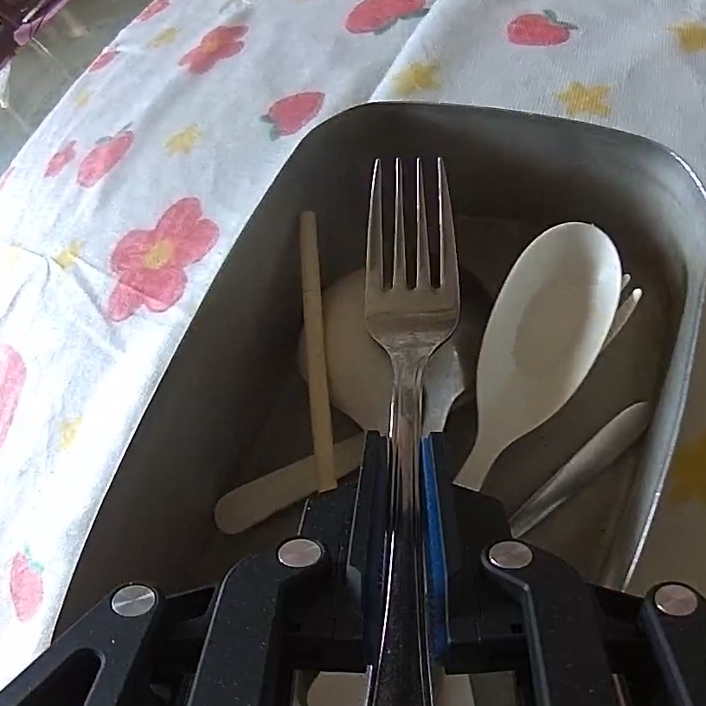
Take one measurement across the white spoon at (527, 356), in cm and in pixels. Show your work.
Real size ~ 2.9 cm
Opposite edges: (483, 337), (582, 379)
Apparent size = sqrt((582 - 483)**2 + (379 - 337)**2) = 108 px
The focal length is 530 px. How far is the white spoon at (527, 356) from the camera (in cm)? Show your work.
Depth = focal length * real size / apparent size = 530 * 2.9 / 108 = 14.2 cm
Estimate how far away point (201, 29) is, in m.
0.352
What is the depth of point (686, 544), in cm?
12.7
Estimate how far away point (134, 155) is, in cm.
28.6
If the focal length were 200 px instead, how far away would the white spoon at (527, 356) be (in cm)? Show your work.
Depth = focal length * real size / apparent size = 200 * 2.9 / 108 = 5.4 cm
